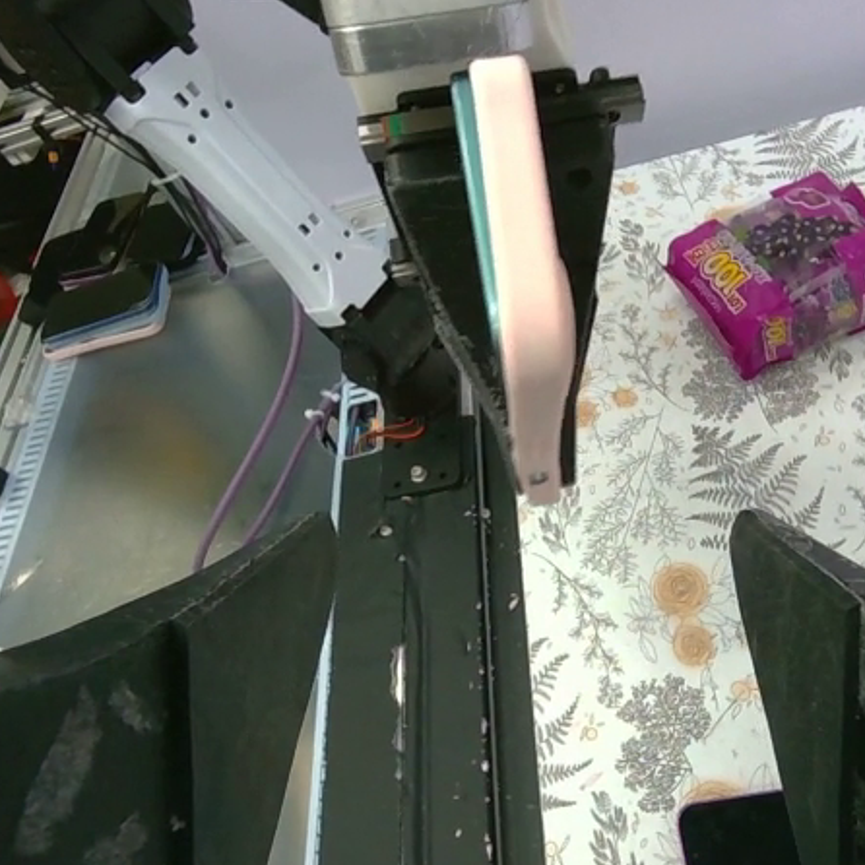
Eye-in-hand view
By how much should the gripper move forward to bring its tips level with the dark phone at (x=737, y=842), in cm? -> 2.0
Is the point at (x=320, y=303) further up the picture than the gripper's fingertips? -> Yep.
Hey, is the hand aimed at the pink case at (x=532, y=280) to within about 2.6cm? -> Nope.
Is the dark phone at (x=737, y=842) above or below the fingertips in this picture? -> Below.
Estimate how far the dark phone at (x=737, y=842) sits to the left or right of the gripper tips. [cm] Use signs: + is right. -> 11.9
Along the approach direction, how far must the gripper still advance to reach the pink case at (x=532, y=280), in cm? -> 3.1
